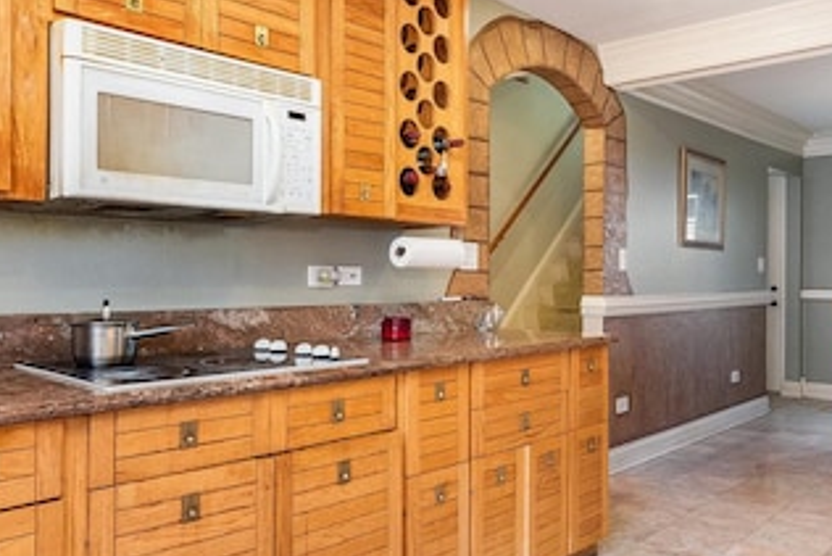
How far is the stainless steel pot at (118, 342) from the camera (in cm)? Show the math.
Edges: (70, 337), (179, 329)
True size: about 28.3 cm
Size in pixels = sqrt((179 - 70)^2 + (337 - 329)^2) = 109 px
Focal length: about 760 px
Depth = focal length * true size / size in pixels = 760 * 28.3 / 109 = 197.3 cm
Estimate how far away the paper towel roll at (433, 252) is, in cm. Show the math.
Edges: (388, 252), (480, 254)
True size: about 35.2 cm
Size in pixels = sqrt((480 - 388)^2 + (254 - 252)^2) = 92 px
Depth = focal length * true size / size in pixels = 760 * 35.2 / 92 = 290.8 cm
